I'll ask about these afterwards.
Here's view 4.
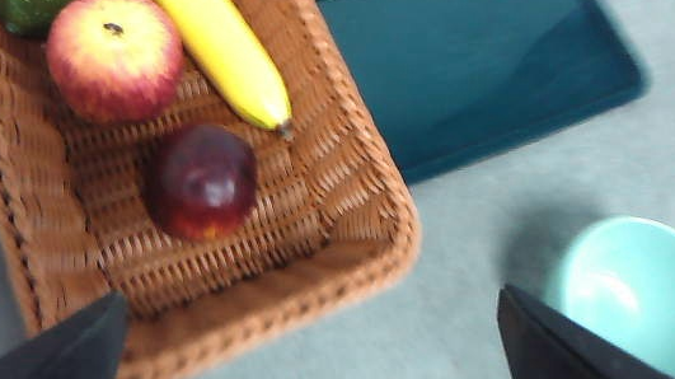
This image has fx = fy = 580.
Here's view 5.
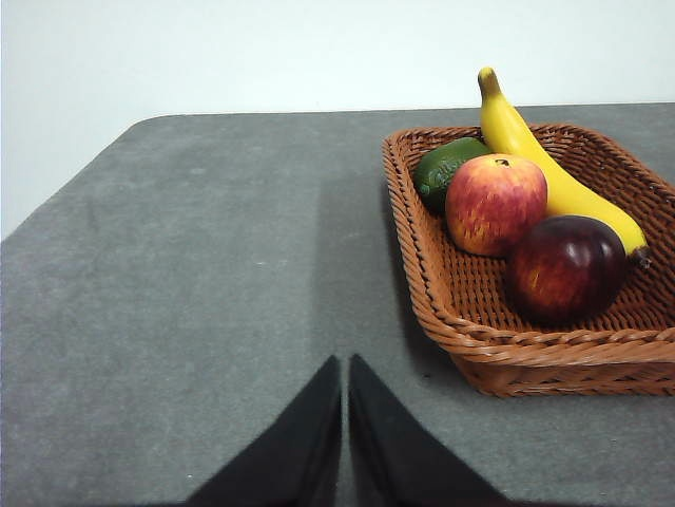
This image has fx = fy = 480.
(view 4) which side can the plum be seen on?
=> left
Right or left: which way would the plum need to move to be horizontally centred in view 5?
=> left
